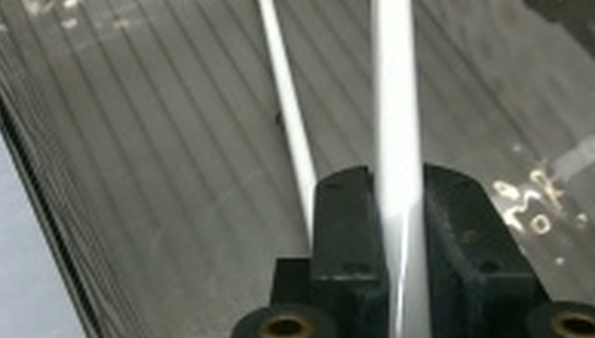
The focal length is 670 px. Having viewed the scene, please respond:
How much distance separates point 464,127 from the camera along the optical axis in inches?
9.47

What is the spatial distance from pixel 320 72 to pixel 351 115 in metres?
0.02

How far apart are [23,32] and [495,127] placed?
184 millimetres

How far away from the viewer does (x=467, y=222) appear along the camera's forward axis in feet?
0.29

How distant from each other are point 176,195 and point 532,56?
0.13 m

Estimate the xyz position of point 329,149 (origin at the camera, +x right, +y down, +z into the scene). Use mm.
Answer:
(12, -7, 238)

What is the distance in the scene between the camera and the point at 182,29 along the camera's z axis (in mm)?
262

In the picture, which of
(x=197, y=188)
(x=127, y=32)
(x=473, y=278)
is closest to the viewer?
(x=473, y=278)

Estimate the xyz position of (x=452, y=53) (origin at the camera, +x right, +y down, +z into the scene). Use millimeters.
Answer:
(60, -44, 254)

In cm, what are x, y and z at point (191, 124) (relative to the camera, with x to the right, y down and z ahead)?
(-3.8, -1.6, 24.4)

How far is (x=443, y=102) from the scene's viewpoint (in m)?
0.24

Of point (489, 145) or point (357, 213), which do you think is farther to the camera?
point (489, 145)

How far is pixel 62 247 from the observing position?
146mm

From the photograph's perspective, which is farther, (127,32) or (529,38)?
(127,32)

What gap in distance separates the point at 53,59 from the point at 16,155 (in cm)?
11.1

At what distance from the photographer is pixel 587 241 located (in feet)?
0.73

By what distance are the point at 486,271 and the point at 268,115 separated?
0.17 meters

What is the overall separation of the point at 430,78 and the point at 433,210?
0.535 ft

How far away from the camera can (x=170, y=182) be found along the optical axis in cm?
23.4

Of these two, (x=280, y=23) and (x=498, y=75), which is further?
(x=280, y=23)

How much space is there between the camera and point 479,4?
23.2cm

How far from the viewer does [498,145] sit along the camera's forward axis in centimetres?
23.7

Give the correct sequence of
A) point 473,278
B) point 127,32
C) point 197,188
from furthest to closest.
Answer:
point 127,32
point 197,188
point 473,278
